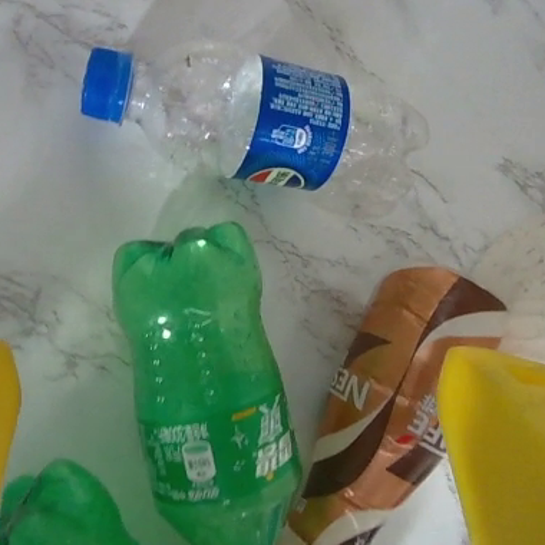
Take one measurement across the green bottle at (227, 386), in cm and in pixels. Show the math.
Actual size ≈ 5.6 cm
Opposite edges: (135, 406), (279, 376)
Size in pixels = √((279 - 135)² + (406 - 376)²) = 147 px
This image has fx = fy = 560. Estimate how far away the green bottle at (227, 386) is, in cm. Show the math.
Distance = focal length × actual size / size in pixels = 560 × 5.6 / 147 = 21.3 cm
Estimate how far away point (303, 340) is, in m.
0.285
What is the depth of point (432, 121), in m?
0.337
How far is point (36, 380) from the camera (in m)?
0.239
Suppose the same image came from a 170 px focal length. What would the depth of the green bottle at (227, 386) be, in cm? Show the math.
Distance = focal length × actual size / size in pixels = 170 × 5.6 / 147 = 6.5 cm
